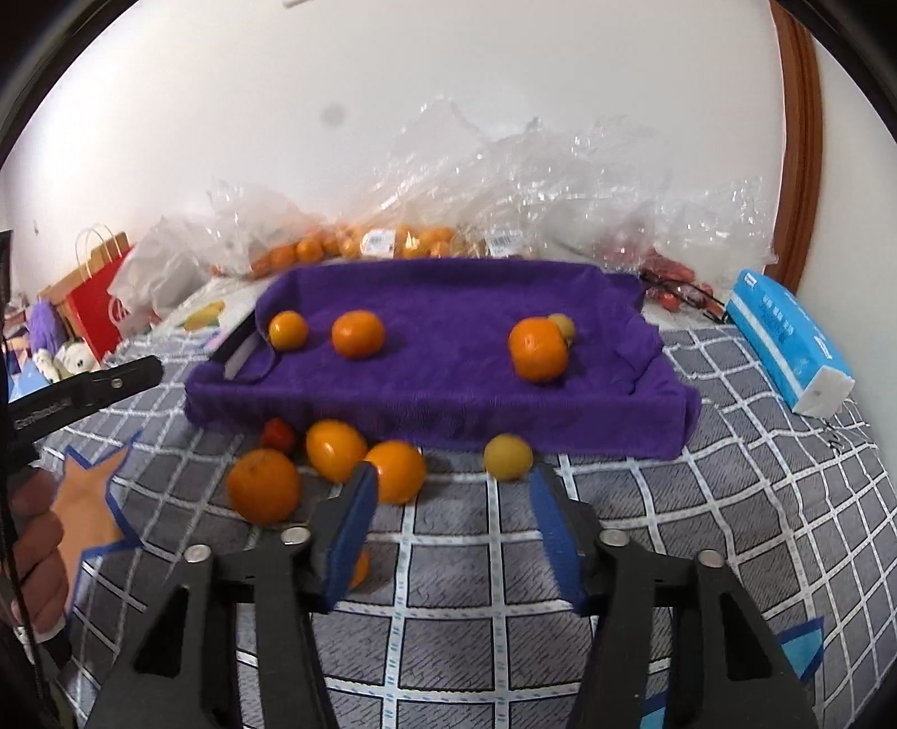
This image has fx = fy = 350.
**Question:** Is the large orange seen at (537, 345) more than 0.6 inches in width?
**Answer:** Yes

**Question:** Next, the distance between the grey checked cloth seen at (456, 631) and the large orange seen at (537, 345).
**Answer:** Roughly 6.6 inches

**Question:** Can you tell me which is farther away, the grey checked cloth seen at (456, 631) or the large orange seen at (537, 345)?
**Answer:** The large orange

